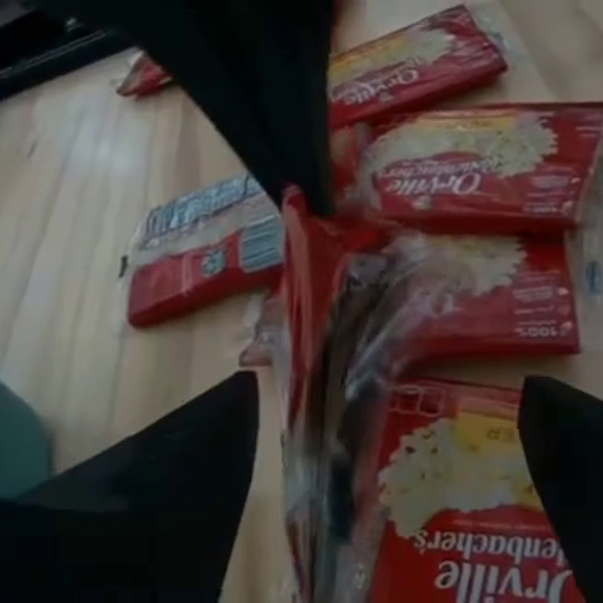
### To extend this photo's scene beyond the gripper, continuing away from the packet located at [436, 59], should I add canvas on the right or left edge?
Options: right | left
left

### Exchanging the barcode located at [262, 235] with the packet located at [436, 59], does the packet located at [436, 59] travel toward the image's right or left side?
Options: left | right
left

